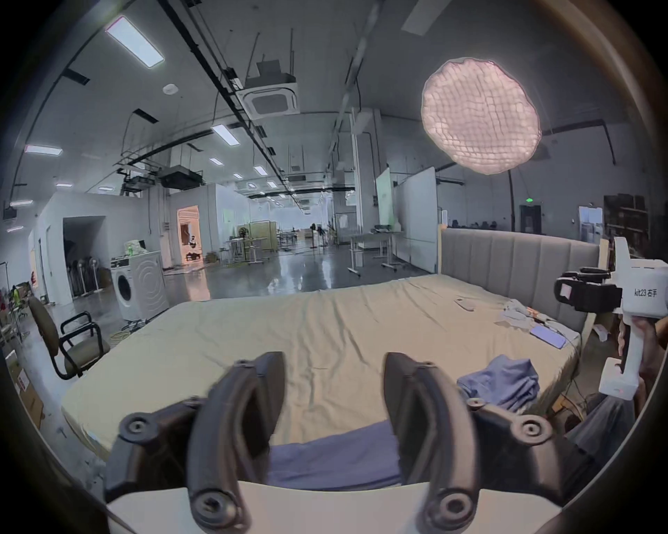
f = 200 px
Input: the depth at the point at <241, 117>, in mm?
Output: 3332 millimetres
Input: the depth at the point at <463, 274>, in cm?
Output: 113.8 centimetres
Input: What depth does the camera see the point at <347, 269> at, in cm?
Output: 418.4 centimetres
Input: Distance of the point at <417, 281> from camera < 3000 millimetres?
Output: Yes
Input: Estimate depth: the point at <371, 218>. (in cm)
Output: 631.6 centimetres
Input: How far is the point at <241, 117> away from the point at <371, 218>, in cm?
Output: 481.7 centimetres
